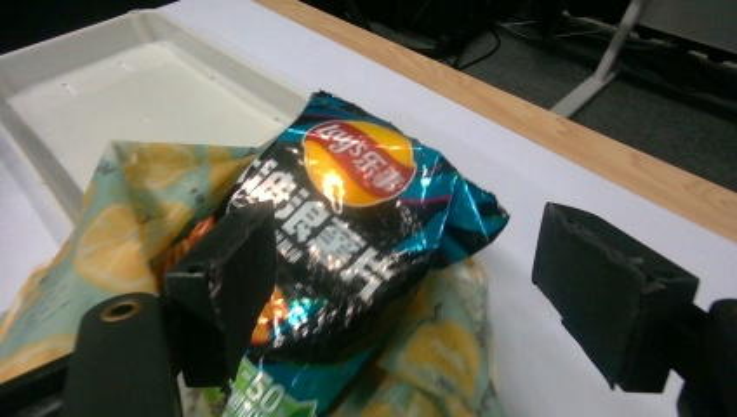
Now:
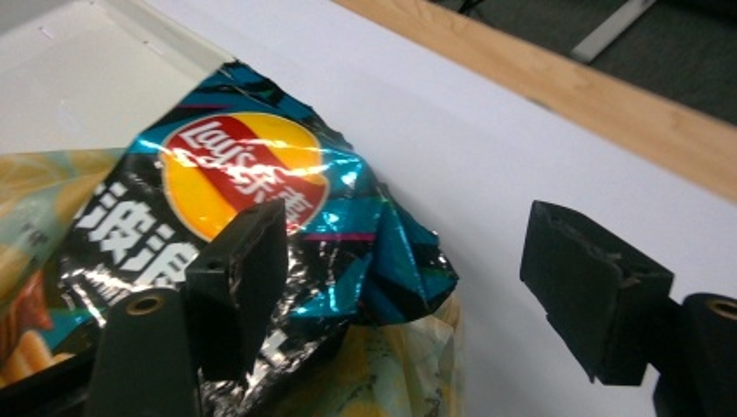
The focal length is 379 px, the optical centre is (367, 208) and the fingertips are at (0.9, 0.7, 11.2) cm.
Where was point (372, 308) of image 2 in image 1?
[443, 251]
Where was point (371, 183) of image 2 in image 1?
[446, 165]
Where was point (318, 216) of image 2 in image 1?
[409, 187]
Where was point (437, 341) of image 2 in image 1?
[480, 284]
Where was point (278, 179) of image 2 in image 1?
[383, 162]
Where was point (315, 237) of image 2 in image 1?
[406, 200]
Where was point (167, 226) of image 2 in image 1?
[305, 189]
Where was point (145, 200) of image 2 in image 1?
[290, 171]
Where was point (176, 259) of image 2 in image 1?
[311, 212]
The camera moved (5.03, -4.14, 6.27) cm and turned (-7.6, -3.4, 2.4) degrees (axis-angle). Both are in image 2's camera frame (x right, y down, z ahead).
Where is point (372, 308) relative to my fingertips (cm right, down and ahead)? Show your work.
Same point in image 1: (443, 251)
Lens distortion: small
Without the rotation = (443, 251) rotated by (7.6, 3.4, -2.4) degrees = (467, 197)
Parallax in y = 197 - 308 = -111 px
Pixels from centre = 197 - 208 = -11 px
Depth = (focal length · move down - pixels from centre · move ahead) / parallax = (379 · (-4.14) - (-11) · 6.27) / (-111) = (-1569.06 - (-68.97)) / (-111) = -1500.09 / (-111) = 13.5 cm
Right of the camera = (x - centre x) · depth / focal length = (372 - 367) · 13.5 / 379 = 0.2 cm
Down from the camera = (y - centre y) · depth / focal length = (308 - 208) · 13.5 / 379 = 3.6 cm
Offset = (right, down, depth) - fingertips = (0.2, 3.6, 13.5) - (0.9, 0.7, 11.2) = (-0.7, 2.9, 2.3) cm
Between the fingers? no
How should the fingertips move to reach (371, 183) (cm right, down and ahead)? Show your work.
Same point in image 1: (446, 165)
Lens distortion: small
Without the rotation = (446, 165) rotated by (7.6, 3.4, -2.4) degrees = (469, 108)
Parallax in x = 469 - 371 = 98 px
Pixels from centre = 469 - 367 = 102 px
Depth = (focal length · move right - pixels from centre · move ahead) / parallax = (379 · 5.03 - 102 · 6.27) / 98 = (1906.37 - 639.54) / 98 = 1266.83 / 98 = 12.9 cm
Right of the camera = (x - centre x) · depth / focal length = (371 - 367) · 12.9 / 379 = 0.1 cm
Down from the camera = (y - centre y) · depth / focal length = (183 - 208) · 12.9 / 379 = -0.9 cm
Offset = (right, down, depth) - fingertips = (0.1, -0.9, 12.9) - (0.9, 0.7, 11.2) = (-0.8, -1.6, 1.7) cm
Between the fingers? no
